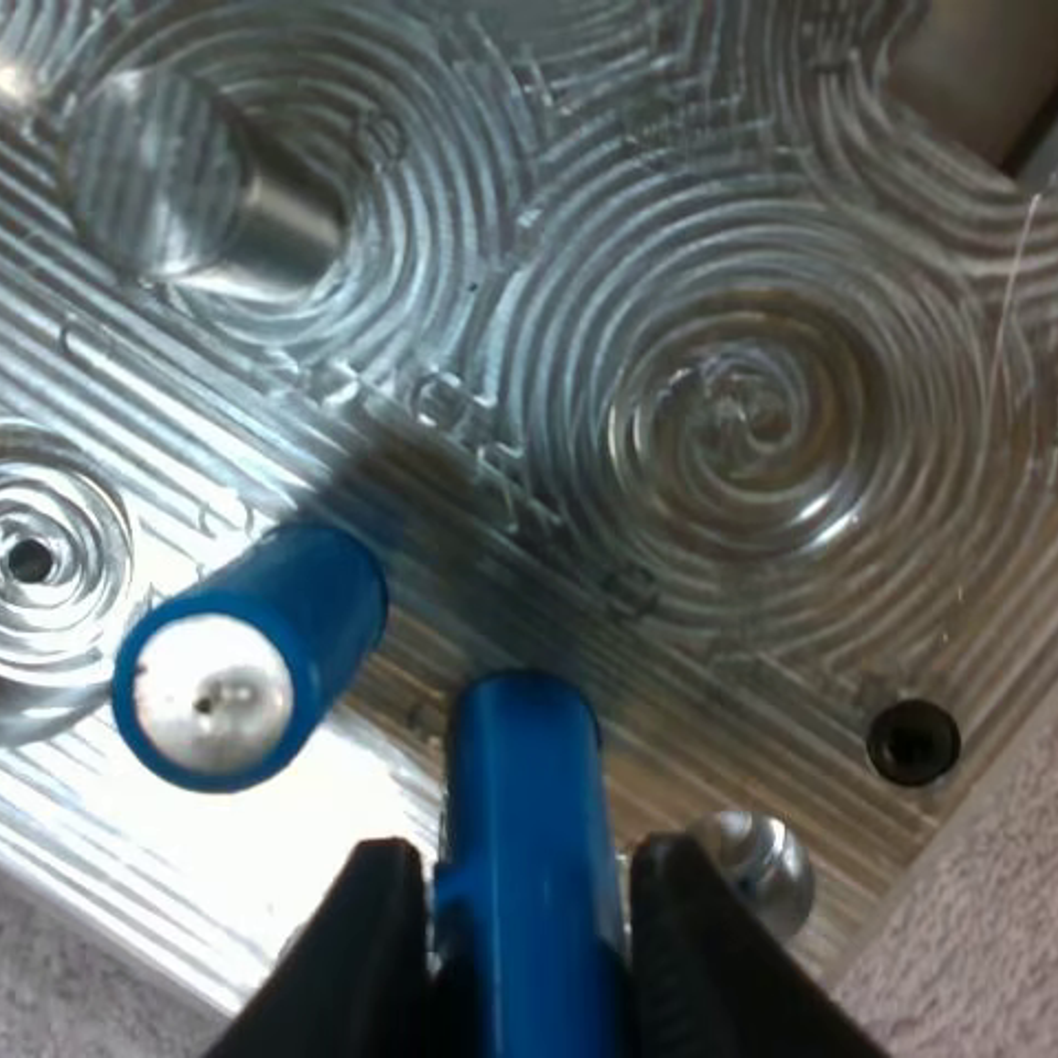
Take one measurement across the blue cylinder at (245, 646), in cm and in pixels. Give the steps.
Physical size ≈ 1.6 cm
Endpoints: (190, 591), (319, 720)
Apparent size = sqrt((319 - 190)^2 + (720 - 591)^2) = 182 px
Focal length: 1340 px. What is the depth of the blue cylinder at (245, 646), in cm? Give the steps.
Depth = focal length * physical size / apparent size = 1340 * 1.6 / 182 = 11.8 cm
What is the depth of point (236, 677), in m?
0.114
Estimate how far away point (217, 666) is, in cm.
11.4
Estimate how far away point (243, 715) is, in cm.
11.4
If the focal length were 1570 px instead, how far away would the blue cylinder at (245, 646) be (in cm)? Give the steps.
Depth = focal length * physical size / apparent size = 1570 * 1.6 / 182 = 13.8 cm
